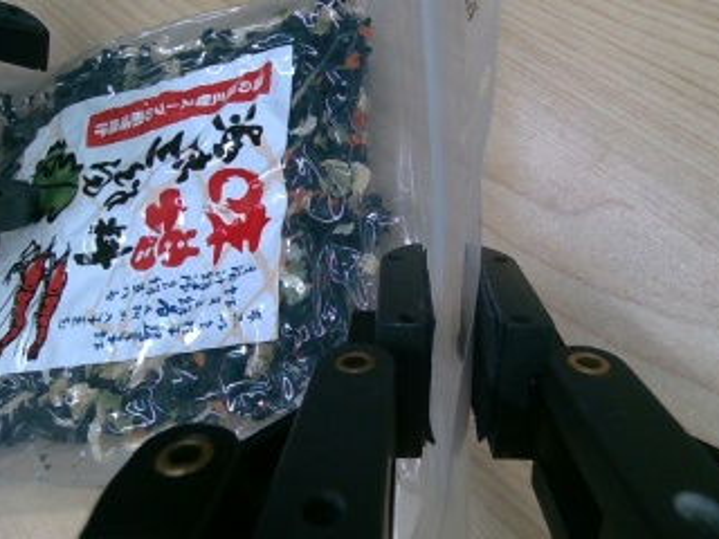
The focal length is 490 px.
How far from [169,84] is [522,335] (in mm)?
154

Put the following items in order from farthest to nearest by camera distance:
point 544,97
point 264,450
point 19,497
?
point 19,497, point 544,97, point 264,450

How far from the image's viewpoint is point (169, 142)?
0.545 ft

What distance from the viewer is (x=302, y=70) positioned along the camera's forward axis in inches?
6.16

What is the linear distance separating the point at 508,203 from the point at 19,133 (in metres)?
0.193

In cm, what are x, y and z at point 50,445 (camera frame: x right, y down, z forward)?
(-9.4, 5.4, 15.7)

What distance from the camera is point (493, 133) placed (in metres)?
0.148

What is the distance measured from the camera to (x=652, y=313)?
11.8cm

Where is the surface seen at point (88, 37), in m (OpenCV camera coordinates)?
(-0.126, -0.109, 0.238)

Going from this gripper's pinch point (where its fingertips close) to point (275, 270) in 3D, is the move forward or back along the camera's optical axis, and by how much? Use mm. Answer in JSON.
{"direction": "forward", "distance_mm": 28}

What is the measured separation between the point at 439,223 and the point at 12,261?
14.6 centimetres

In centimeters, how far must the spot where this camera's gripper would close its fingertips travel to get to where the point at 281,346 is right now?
4.4

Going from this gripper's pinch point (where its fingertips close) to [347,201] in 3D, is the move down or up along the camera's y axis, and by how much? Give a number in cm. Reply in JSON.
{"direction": "up", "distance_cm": 2.8}

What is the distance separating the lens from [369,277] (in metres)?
0.125

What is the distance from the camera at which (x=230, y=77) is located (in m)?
0.165

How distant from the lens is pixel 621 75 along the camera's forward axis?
5.48 inches

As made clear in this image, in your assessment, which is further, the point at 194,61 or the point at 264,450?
the point at 194,61

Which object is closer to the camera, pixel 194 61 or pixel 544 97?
pixel 544 97

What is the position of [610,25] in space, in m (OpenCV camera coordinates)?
(0.078, -0.076, 0.145)

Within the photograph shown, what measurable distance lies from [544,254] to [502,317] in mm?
65

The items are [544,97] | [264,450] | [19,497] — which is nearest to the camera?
[264,450]

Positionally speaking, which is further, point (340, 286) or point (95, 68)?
point (95, 68)

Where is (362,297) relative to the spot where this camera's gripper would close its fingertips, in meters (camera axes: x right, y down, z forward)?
(-0.017, -0.002, 0.010)

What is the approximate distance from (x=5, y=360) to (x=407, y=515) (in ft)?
0.449

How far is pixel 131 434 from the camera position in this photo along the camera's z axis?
0.140 m

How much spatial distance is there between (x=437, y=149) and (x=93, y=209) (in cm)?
11.5

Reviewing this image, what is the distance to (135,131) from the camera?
174 mm
